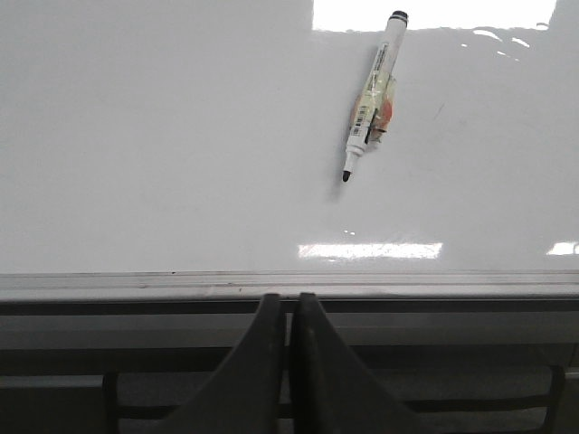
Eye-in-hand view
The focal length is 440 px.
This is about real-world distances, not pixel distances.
So how far is the point at (114, 278) from the point at (132, 151)?
92 millimetres.
Camera-to-point at (132, 151) range?
329 millimetres.
How far is the point at (26, 394) to the point at (487, 34)?
484 millimetres.
closer to camera: the point at (135, 186) or the point at (26, 394)?
The point at (135, 186).
The point at (114, 278) or the point at (487, 34), farther from camera?
The point at (487, 34).
Guess how far the point at (116, 162) is from the lens.
327 millimetres.
Give the depth of the point at (490, 306) relative to the camera.
331 millimetres.
